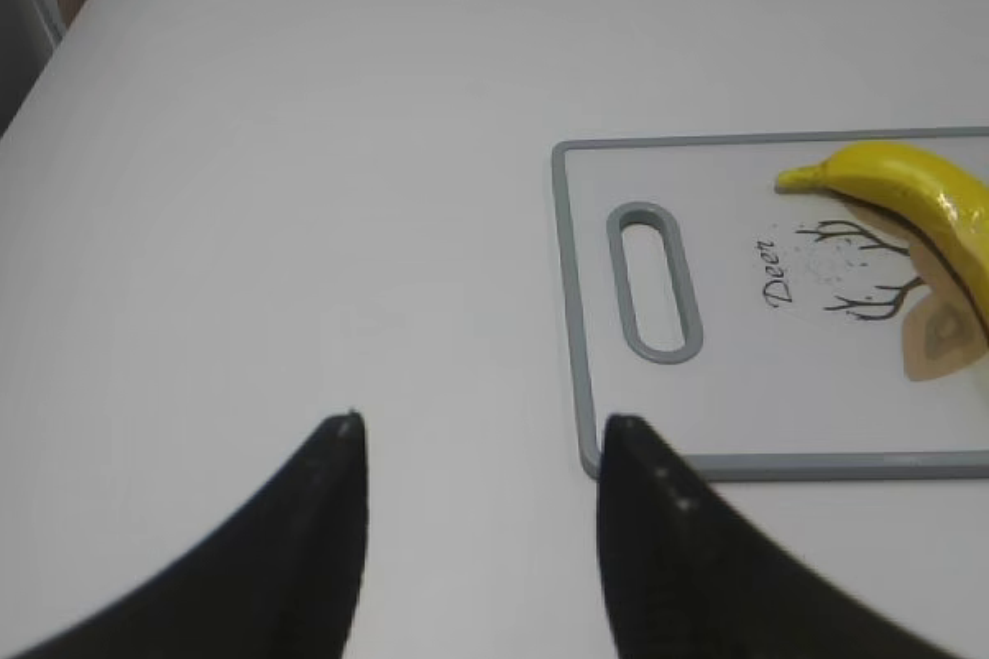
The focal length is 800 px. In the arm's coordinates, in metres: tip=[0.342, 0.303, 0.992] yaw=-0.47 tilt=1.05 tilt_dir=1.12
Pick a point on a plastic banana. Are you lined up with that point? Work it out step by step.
Plastic banana: pixel (912, 199)
Spot straight below the gripper: below the picture
Error right in the picture ≈ 0.226 m
Error up in the picture ≈ 0.255 m
Picture right, in the arm's axes = (cos(yaw), sin(yaw)) = (cos(-0.47), sin(-0.47)) = (0.892, -0.453)
Picture up, in the arm's axes = (-sin(yaw), cos(yaw)) = (0.453, 0.892)
Move = error right × picture right + error up × picture up = 0.226 × (0.892, -0.453) + 0.255 × (0.453, 0.892) = (0.317, 0.125) m
Goal = tip + move = (0.342, 0.303) + (0.317, 0.125) = (0.659, 0.428) m
Length of the move = √(0.317² + 0.125²) = 0.341 m
Lined up (within 0.02 m)? 0.341 ≥ 0.02, so no
